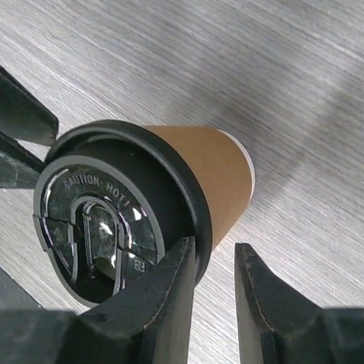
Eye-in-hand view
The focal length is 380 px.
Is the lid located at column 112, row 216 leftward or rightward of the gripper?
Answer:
left
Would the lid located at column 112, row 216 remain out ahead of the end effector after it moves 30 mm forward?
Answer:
no
